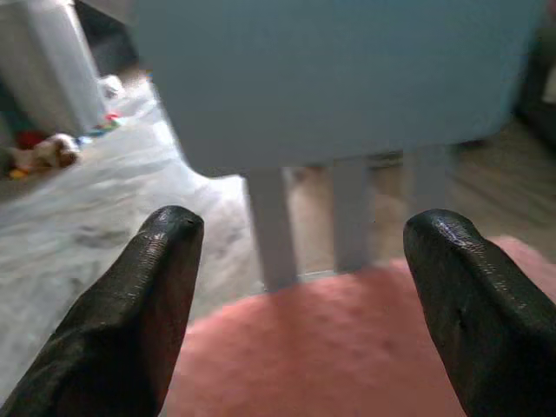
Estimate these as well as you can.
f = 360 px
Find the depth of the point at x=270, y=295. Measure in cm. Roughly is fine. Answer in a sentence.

The point at x=270, y=295 has a depth from the camera of 36 cm.

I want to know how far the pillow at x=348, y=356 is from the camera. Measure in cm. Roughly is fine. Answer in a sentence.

The camera's distance to the pillow at x=348, y=356 comes out to 27 cm.

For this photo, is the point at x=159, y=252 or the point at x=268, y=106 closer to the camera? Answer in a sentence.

Depth-wise, of the point at x=159, y=252 and the point at x=268, y=106, the nearer is the point at x=159, y=252.

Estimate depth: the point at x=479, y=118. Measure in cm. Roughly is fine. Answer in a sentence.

The z-distance from the camera to the point at x=479, y=118 is 33 cm.

